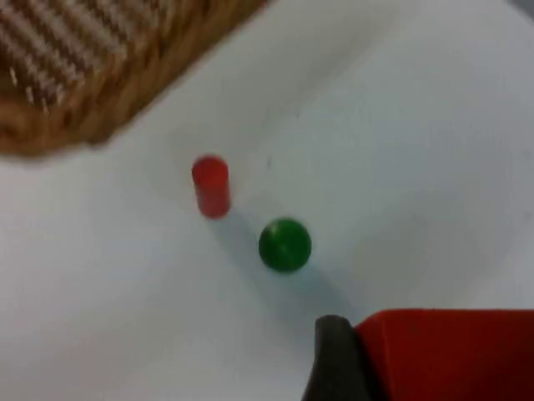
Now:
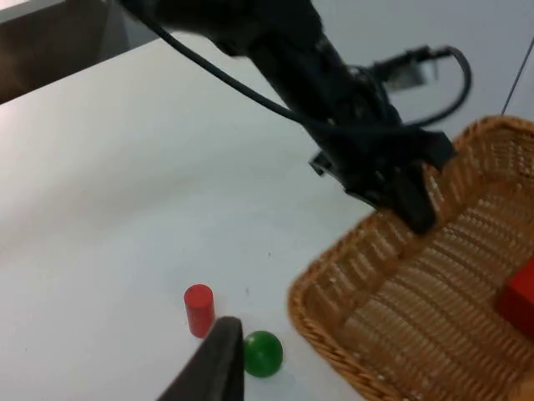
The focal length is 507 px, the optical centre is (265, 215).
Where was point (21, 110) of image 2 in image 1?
out of view
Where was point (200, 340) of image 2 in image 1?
[211, 223]
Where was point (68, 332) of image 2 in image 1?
[49, 204]
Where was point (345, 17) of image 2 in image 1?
out of view
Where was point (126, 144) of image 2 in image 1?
out of view
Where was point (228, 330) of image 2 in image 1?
on the gripper
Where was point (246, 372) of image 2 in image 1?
[265, 264]
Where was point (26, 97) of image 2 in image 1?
out of view
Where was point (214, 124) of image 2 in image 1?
out of view
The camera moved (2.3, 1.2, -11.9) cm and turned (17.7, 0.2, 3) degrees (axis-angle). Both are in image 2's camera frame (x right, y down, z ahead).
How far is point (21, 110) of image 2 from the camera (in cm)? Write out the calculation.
Same point in image 1: out of view, so can't triangulate
Depth by eye: about 81.4 cm
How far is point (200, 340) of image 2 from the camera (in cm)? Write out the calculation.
Same point in image 1: (211, 223)
Lens distortion: small
With the camera's turn undone = (211, 223) rotated by (-17.7, -0.2, -3) degrees = (211, 389)
Disparity in y = 389 - 340 = 49 px
Pixels from centre = 389 - 215 = 174 px
Depth = (focal length * move down - pixels from centre * move ahead) / disparity = (507 * 1.2 - 174 * (-11.9)) / 49 = (608.4 - (-2070.6)) / 49 = 2679 / 49 = 54.7 cm
